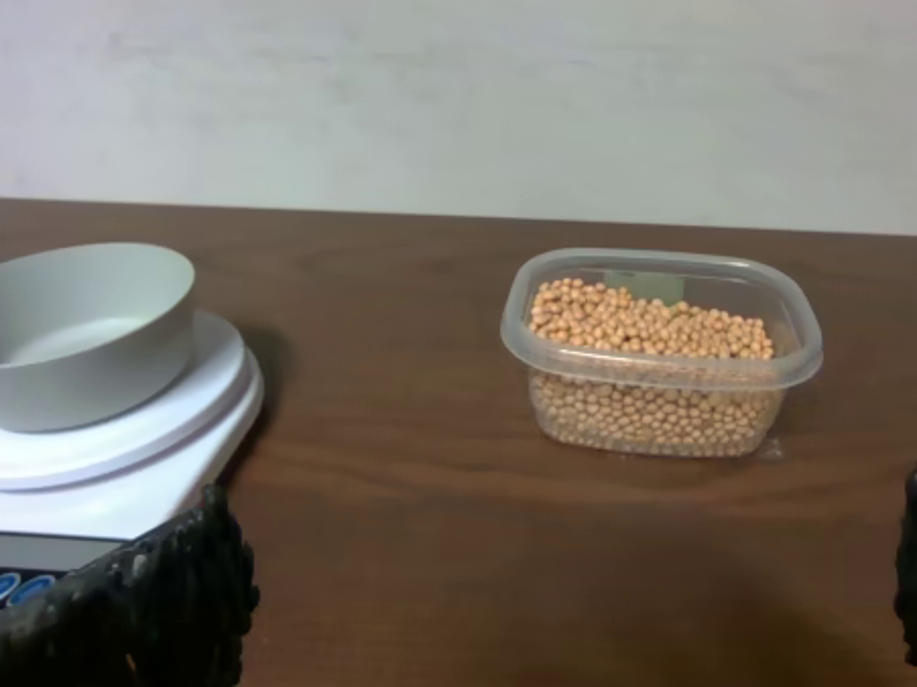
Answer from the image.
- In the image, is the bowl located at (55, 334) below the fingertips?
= no
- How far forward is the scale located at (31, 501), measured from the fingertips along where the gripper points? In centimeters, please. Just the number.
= 16
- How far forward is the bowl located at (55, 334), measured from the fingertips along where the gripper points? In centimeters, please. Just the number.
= 25
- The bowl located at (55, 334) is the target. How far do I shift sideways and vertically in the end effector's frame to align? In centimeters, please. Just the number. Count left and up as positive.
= (28, -9)
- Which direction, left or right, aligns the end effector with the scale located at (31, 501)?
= left
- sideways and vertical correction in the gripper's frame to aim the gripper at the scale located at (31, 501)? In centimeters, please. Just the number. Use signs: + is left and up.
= (23, -12)
